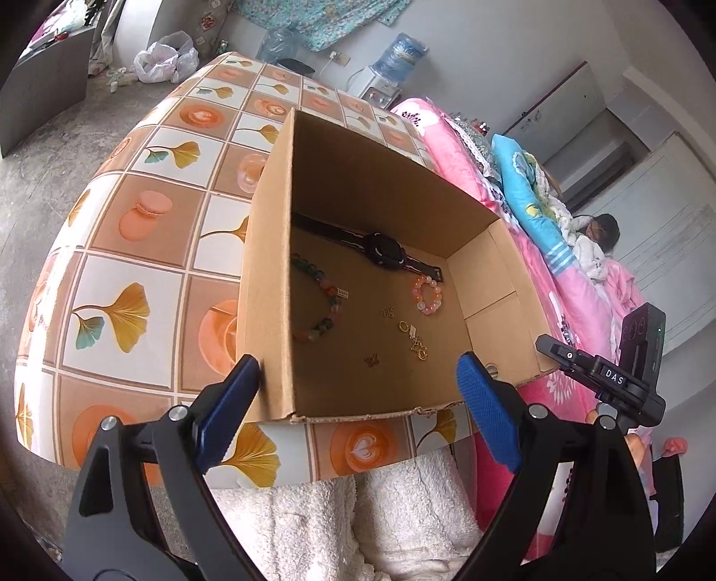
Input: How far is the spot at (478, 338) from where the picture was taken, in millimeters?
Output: Maybe 343 millimeters.
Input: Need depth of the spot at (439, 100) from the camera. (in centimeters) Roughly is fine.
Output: Its depth is about 190 centimeters.
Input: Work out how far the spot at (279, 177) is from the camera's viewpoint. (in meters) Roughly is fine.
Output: Depth: 0.15 meters.
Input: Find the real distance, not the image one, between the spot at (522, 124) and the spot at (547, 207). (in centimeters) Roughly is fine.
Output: roughly 187 centimeters
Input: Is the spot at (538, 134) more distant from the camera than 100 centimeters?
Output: Yes.
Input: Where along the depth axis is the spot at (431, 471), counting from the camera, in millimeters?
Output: It's roughly 247 millimeters from the lens.
